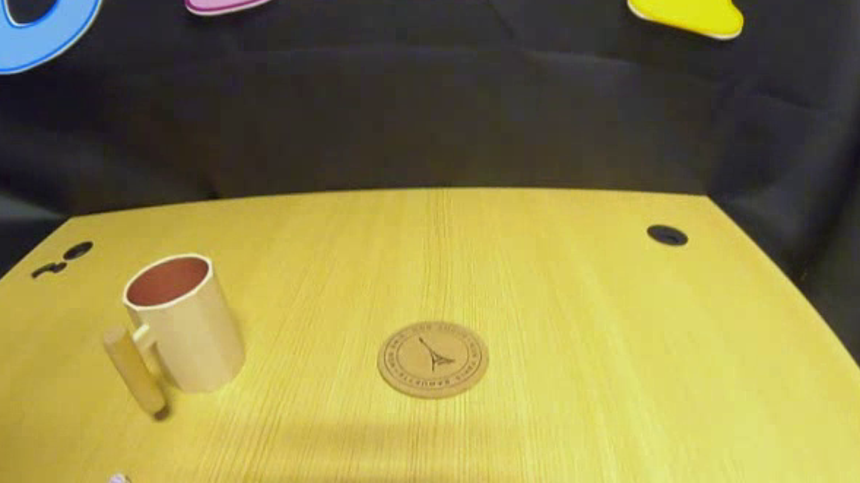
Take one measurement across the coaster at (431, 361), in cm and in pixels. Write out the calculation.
Physical size ≈ 9.2 cm
Edge pixels: (377, 364), (486, 355)
Size in pixels = √((486 - 377)² + (364 - 355)²) = 109 px
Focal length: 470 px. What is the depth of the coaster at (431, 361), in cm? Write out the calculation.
Distance = focal length × physical size / size in pixels = 470 × 9.2 / 109 = 39.7 cm
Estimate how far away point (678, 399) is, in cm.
32.9
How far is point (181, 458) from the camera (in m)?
0.314
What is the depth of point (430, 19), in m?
0.443
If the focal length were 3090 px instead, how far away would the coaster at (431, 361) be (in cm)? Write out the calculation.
Distance = focal length × physical size / size in pixels = 3090 × 9.2 / 109 = 260.8 cm
